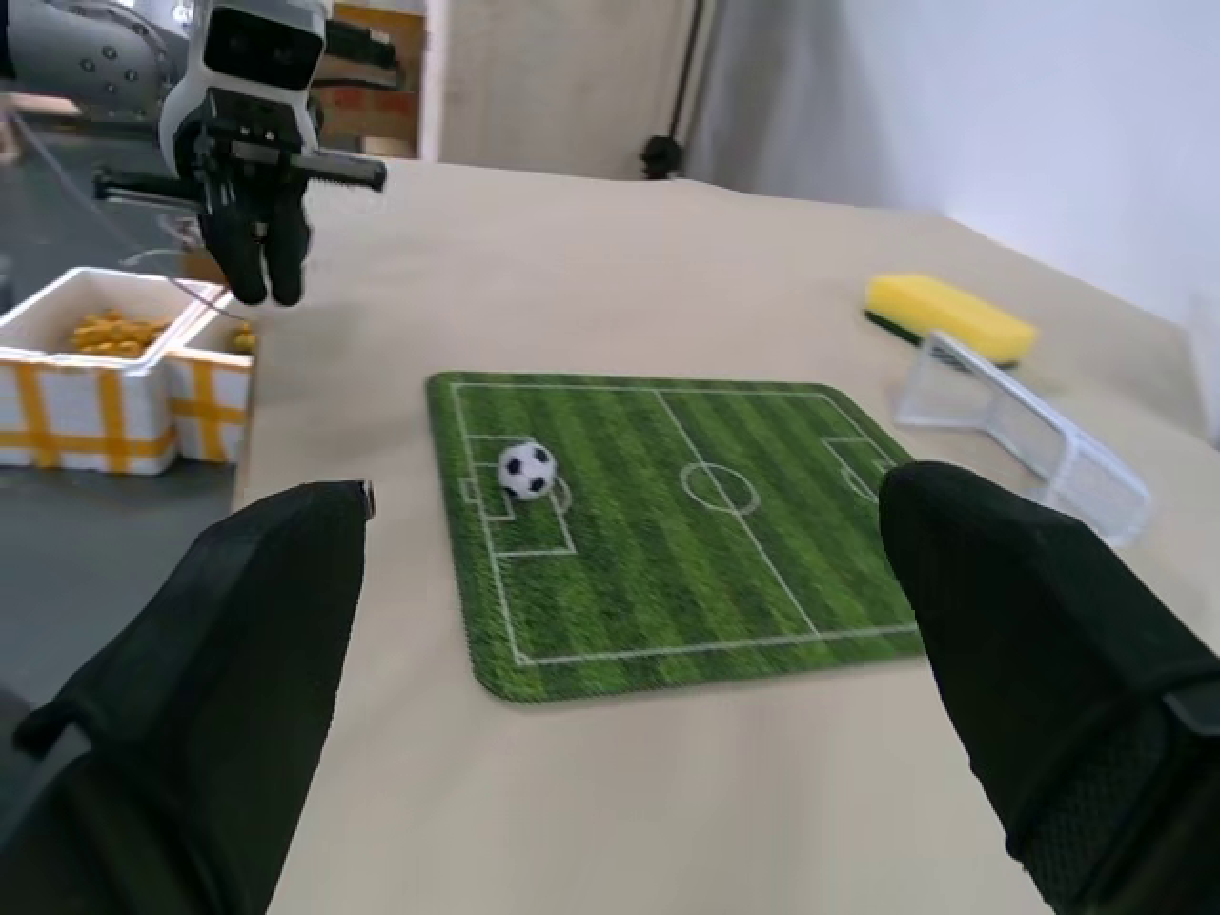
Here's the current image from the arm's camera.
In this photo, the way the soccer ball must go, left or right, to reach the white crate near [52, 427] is left.
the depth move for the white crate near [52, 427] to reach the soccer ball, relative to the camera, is closer
